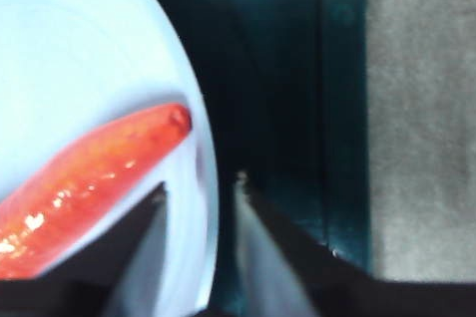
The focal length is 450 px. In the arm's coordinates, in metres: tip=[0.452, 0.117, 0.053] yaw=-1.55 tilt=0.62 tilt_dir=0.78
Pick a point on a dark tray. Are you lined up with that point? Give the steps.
Dark tray: pixel (295, 48)
Going straight down, the gripper lands at: (212, 212)
Gap right in the image ~ 0.019 m
Gap up in the image ~ 0.050 m
Image right, in the arm's axes = (cos(yaw), sin(yaw)) = (cos(-1.55), sin(-1.55)) = (0.021, -1.000)
Image up, in the arm's axes = (-sin(yaw), cos(yaw)) = (1.000, 0.021)
Move = gap right * image right + gap up * image up = 0.019 * (0.021, -1.000) + 0.050 * (1.000, 0.021) = (0.050, -0.018) m
Target = tip + move = (0.452, 0.117) + (0.050, -0.018) = (0.502, 0.099) m
Length of the move = sqrt(0.050**2 + (-0.018)**2) = 0.053 m
Lined up (within 0.02 m)? 0.053 >= 0.02, so no
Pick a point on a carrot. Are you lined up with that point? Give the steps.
Carrot: pixel (45, 208)
Going straight down, the gripper lands at: (212, 212)
Gap right in the image ~ -0.055 m
Gap up in the image ~ -0.003 m
Image right, in the arm's axes = (cos(yaw), sin(yaw)) = (cos(-1.55), sin(-1.55)) = (0.021, -1.000)
Image up, in the arm's axes = (-sin(yaw), cos(yaw)) = (1.000, 0.021)
Move = gap right * image right + gap up * image up = -0.055 * (0.021, -1.000) + (-0.003) * (1.000, 0.021) = (-0.004, 0.055) m
Target = tip + move = (0.452, 0.117) + (-0.004, 0.055) = (0.448, 0.172) m
Length of the move = sqrt((-0.004)**2 + 0.055**2) = 0.055 m
Lined up (within 0.02 m)? 0.055 >= 0.02, so no
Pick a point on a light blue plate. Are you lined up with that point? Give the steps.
Light blue plate: pixel (5, 48)
Going straight down, the gripper lands at: (212, 212)
Gap right in the image ~ -0.099 m
Gap up in the image ~ 0.056 m
Image right, in the arm's axes = (cos(yaw), sin(yaw)) = (cos(-1.55), sin(-1.55)) = (0.021, -1.000)
Image up, in the arm's axes = (-sin(yaw), cos(yaw)) = (1.000, 0.021)
Move = gap right * image right + gap up * image up = -0.099 * (0.021, -1.000) + 0.056 * (1.000, 0.021) = (0.054, 0.100) m
Target = tip + move = (0.452, 0.117) + (0.054, 0.100) = (0.506, 0.217) m
Length of the move = sqrt(0.054**2 + 0.100**2) = 0.114 m
Lined up (within 0.02 m)? 0.114 >= 0.02, so no
